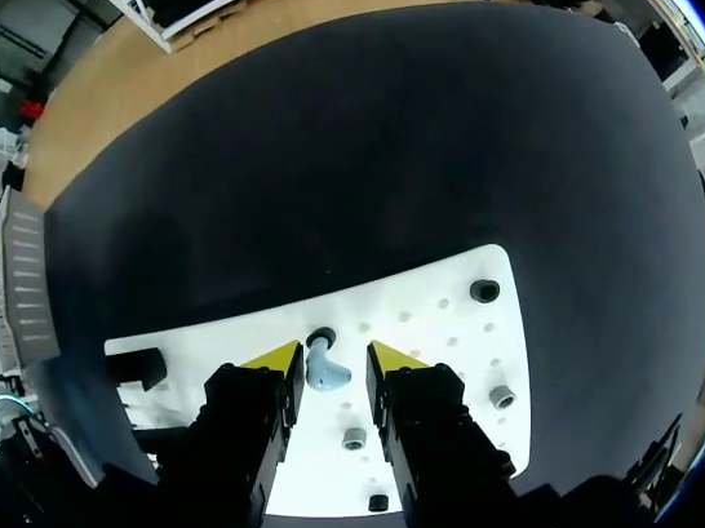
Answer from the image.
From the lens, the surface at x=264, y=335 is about 13.7 cm away.
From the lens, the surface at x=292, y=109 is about 14.5 cm away.
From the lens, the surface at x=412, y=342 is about 12.9 cm away.
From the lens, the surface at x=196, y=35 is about 101.4 cm away.
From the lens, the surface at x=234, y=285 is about 14.5 cm away.
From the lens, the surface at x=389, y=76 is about 13.9 cm away.
